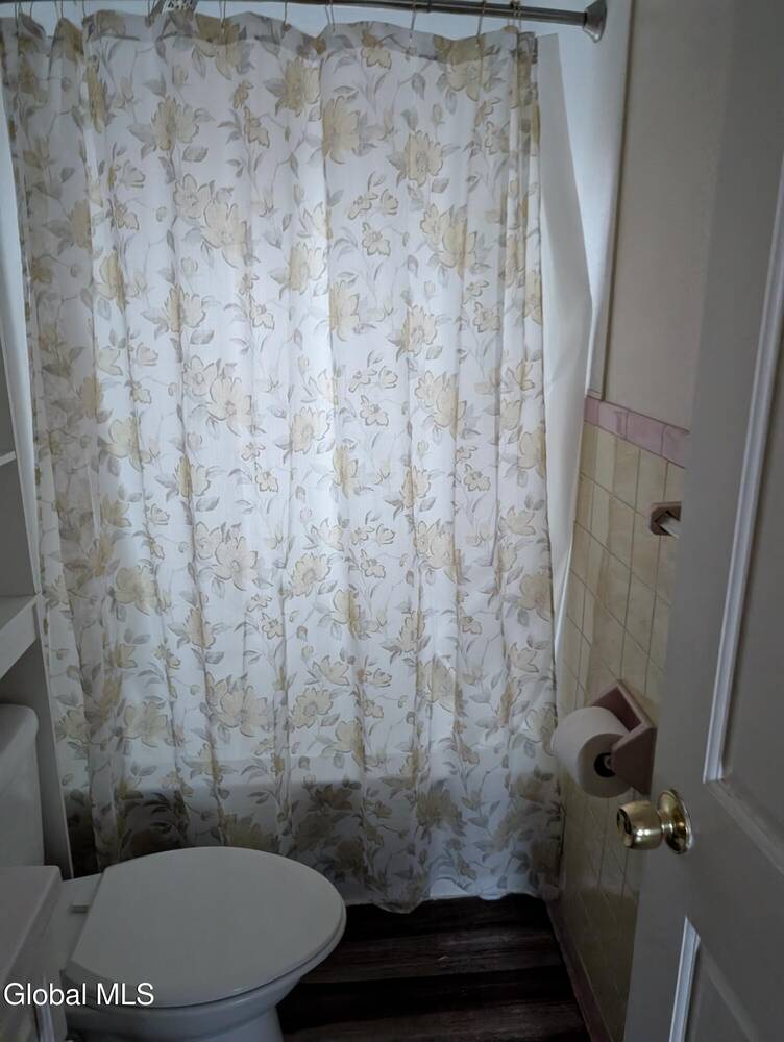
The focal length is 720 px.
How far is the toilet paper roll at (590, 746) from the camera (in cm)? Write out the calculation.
Endpoints: (595, 705), (595, 798)
Actual span: about 16.5 cm
Span in the image = 798 - 705 = 93 px
Distance = focal length * actual span / span in the image = 720 * 16.5 / 93 = 127.7 cm
